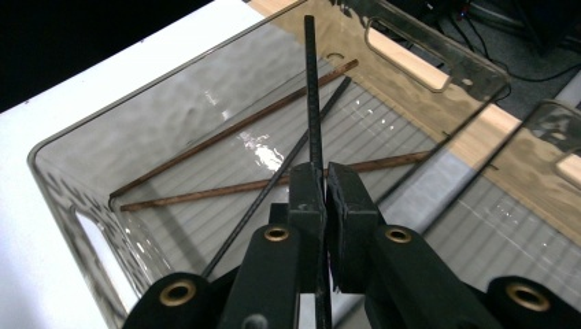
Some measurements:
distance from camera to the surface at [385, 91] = 0.28 m
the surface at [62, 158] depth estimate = 0.19 m
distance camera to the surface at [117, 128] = 0.20 m
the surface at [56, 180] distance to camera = 0.18 m
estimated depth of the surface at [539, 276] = 0.20 m
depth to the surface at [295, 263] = 0.06 m
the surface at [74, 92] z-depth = 0.29 m
